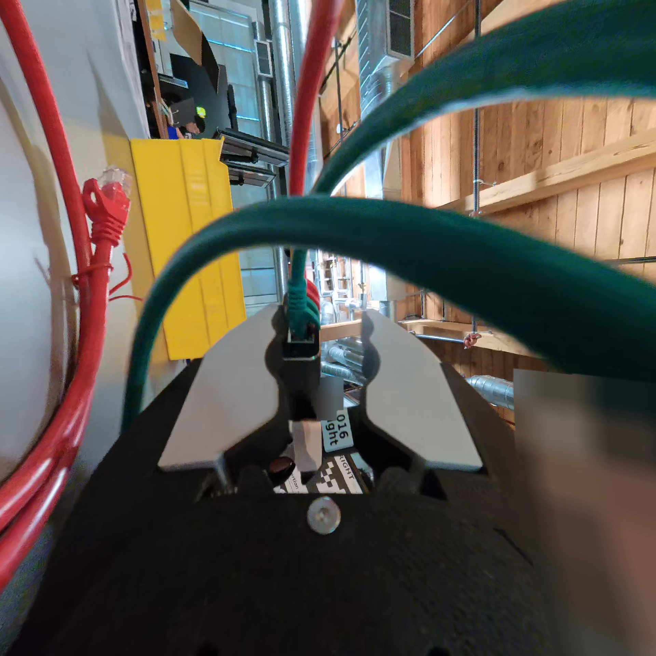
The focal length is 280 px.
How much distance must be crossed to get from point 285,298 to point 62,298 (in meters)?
0.089

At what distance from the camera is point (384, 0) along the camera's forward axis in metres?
2.384

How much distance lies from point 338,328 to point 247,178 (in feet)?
6.999

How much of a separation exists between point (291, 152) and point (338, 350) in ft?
14.378

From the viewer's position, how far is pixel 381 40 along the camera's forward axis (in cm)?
248.1

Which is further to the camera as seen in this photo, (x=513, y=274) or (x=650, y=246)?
(x=650, y=246)

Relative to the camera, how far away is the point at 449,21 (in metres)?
2.733

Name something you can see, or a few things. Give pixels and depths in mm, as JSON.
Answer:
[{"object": "green plug", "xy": [300, 309], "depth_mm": 131}, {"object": "switch", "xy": [301, 355], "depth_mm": 158}]

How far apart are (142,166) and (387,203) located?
0.393 m

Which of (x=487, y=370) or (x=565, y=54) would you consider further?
(x=487, y=370)

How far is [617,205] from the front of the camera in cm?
189.5

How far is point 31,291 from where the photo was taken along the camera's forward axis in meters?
0.085

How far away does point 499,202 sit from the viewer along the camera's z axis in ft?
7.369

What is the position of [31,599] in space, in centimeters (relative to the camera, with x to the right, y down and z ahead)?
(-7.2, 6.6, 6.7)

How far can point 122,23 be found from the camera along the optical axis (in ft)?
1.300

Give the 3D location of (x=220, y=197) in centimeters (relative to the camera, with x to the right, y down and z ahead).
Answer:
(-13.7, -16.7, 35.1)

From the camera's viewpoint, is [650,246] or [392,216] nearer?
[392,216]

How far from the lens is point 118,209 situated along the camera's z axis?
0.103 m
